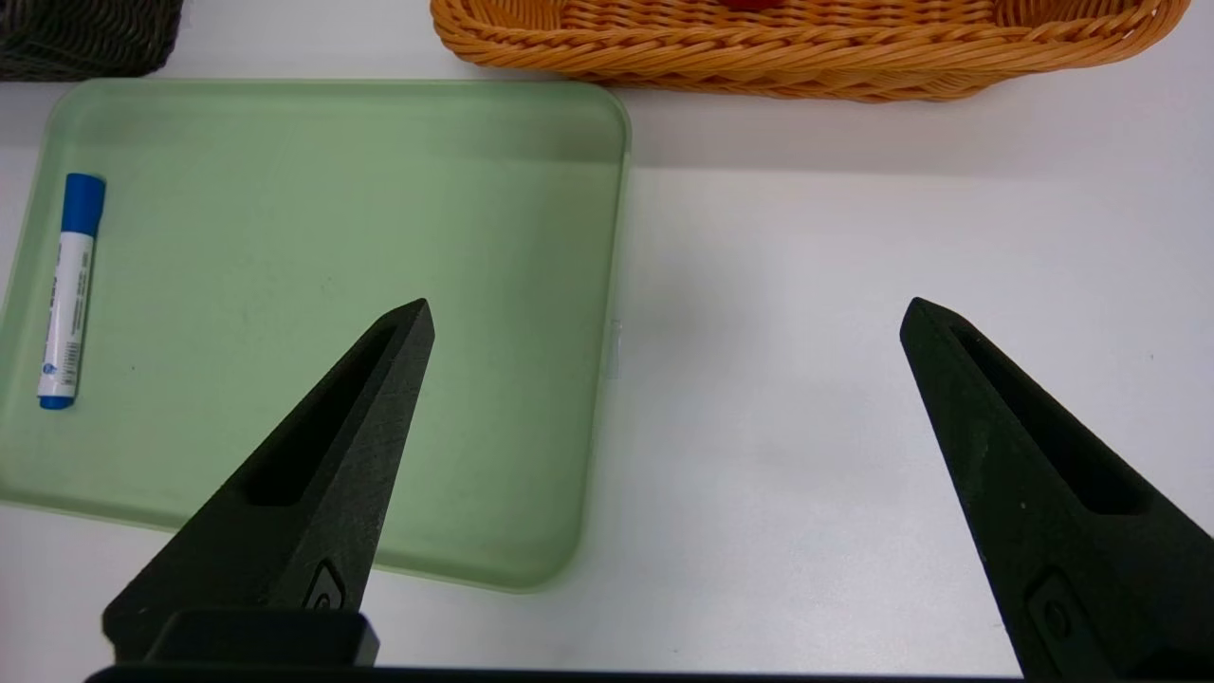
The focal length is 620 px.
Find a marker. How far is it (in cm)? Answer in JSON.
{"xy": [66, 290], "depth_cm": 36.7}
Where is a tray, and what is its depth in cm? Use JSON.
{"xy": [333, 190], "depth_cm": 36.4}
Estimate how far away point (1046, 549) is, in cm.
7.2
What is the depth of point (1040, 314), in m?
0.29
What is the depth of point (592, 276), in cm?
32.9
